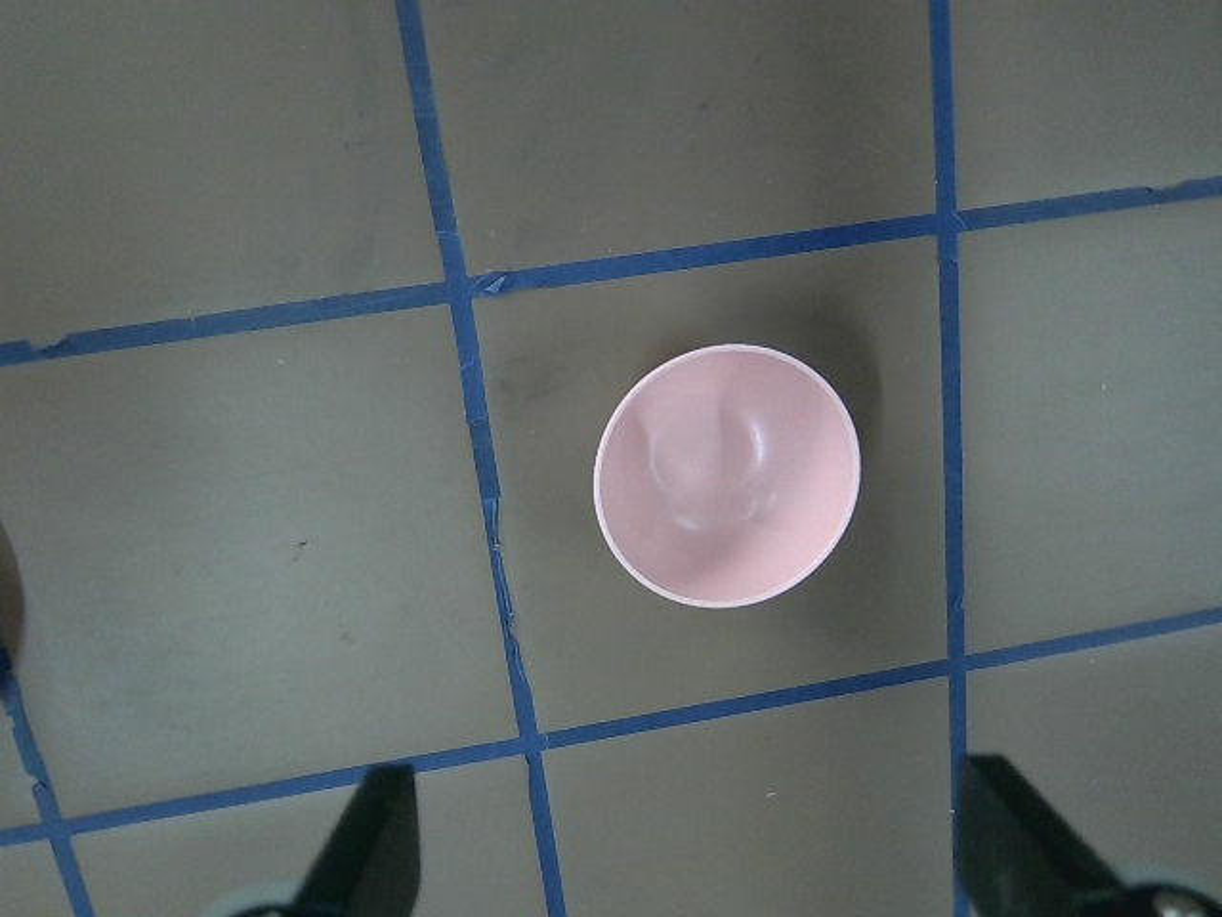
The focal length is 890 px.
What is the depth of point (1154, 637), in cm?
49.7
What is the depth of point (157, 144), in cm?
37.4
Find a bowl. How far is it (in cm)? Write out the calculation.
Position in the image: (728, 467)
Endpoints: (727, 344), (727, 606)
Span in pixels = 606 - 344 = 262 px
Actual span: about 11.8 cm
Depth = focal length * actual span / span in pixels = 890 * 11.8 / 262 = 40.1 cm
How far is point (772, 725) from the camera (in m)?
0.482
